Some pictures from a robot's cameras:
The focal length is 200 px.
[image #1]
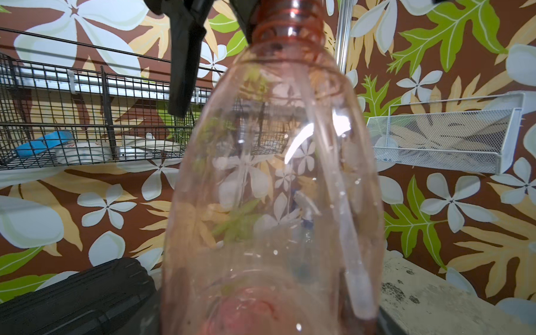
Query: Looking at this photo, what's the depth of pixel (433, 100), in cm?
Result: approximately 54.4 cm
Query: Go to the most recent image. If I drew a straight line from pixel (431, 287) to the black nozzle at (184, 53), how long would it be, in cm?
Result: approximately 65.8 cm
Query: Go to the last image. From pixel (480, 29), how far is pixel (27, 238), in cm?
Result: approximately 101.3 cm
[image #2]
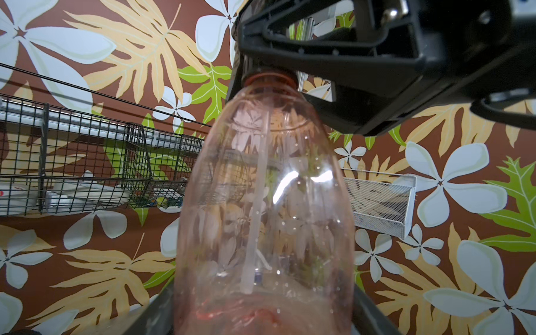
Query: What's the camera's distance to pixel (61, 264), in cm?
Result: approximately 36.4 cm
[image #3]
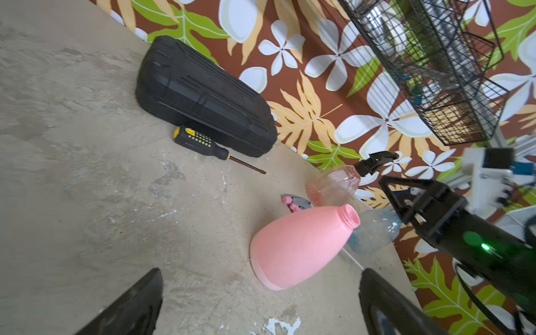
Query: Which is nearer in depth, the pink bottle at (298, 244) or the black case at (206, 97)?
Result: the pink bottle
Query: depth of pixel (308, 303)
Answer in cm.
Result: approximately 31.0 cm
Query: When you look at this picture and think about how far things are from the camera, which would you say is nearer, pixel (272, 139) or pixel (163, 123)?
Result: pixel (163, 123)
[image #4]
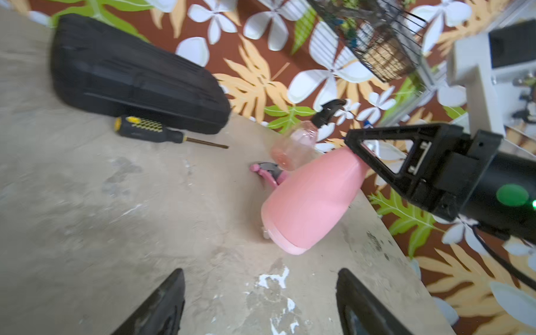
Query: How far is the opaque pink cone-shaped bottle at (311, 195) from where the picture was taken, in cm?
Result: approximately 22.7 cm
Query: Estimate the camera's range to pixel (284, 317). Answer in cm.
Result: approximately 25.4 cm
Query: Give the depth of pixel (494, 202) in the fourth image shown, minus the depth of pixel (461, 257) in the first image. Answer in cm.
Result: -38.1 cm
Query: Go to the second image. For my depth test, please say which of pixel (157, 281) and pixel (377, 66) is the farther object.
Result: pixel (157, 281)
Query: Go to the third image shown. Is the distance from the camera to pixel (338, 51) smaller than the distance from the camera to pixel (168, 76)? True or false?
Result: false
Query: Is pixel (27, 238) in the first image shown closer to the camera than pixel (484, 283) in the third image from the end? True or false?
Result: true
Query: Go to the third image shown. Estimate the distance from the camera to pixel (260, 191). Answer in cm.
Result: approximately 37.6 cm
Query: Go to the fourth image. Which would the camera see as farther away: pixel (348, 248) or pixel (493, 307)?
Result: pixel (493, 307)
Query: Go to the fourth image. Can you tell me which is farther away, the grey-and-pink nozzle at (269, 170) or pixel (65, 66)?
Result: the grey-and-pink nozzle at (269, 170)
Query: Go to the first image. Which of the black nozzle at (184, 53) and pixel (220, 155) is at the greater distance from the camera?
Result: the black nozzle at (184, 53)
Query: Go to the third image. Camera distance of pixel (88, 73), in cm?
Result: approximately 26.4 cm
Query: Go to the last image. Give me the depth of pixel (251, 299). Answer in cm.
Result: approximately 24.2 cm
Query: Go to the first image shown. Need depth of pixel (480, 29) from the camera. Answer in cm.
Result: approximately 46.5 cm
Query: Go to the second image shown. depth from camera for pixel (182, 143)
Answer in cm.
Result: approximately 46.7 cm
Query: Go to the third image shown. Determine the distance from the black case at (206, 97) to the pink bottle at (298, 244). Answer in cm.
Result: approximately 23.5 cm
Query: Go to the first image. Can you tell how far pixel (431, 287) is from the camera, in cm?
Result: approximately 48.2 cm
